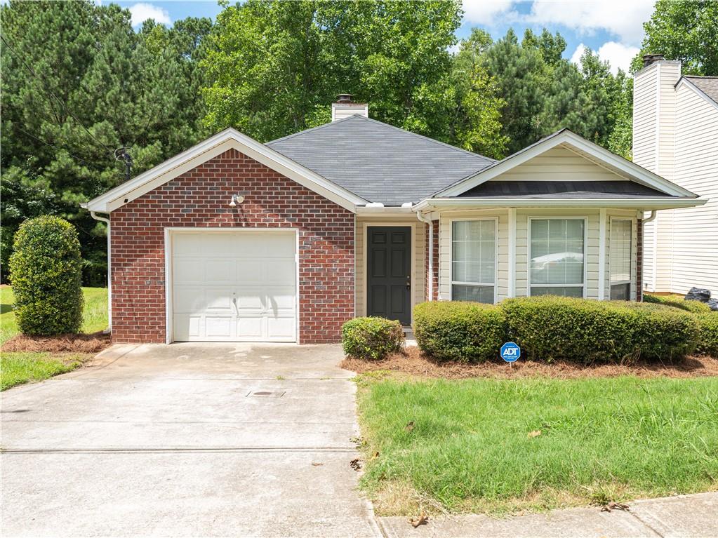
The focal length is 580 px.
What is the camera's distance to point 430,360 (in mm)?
9171

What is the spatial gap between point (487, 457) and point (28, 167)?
26060mm

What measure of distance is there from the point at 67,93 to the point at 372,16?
14.3 meters

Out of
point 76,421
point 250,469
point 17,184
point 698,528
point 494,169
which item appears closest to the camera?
point 698,528

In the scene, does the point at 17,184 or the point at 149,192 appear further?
the point at 17,184

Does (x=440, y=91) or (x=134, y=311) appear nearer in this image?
(x=134, y=311)

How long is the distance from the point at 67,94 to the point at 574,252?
23.9 metres

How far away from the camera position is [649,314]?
847 cm

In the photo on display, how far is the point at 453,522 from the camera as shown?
3972mm

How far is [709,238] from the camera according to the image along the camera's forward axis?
1721 centimetres

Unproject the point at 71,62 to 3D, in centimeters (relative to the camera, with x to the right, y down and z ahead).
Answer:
(-1241, -893, 2512)

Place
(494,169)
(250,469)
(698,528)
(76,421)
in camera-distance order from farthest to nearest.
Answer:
(494,169) > (76,421) > (250,469) > (698,528)

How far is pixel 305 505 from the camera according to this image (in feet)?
14.1

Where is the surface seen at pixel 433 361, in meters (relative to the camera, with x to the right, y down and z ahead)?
(1.16, 1.45, 9.09)

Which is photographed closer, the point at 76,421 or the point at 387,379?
the point at 76,421

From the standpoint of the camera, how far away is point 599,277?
379 inches

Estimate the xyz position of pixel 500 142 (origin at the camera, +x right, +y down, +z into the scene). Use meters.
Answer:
(7.66, -6.82, 31.43)

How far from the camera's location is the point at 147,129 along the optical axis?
26.2 m

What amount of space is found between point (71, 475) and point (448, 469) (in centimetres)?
313

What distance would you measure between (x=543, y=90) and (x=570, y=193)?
90.2 feet

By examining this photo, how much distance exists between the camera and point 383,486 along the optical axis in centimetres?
451

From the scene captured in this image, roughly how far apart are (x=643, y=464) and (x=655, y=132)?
689 inches

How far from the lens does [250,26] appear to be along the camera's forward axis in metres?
28.4
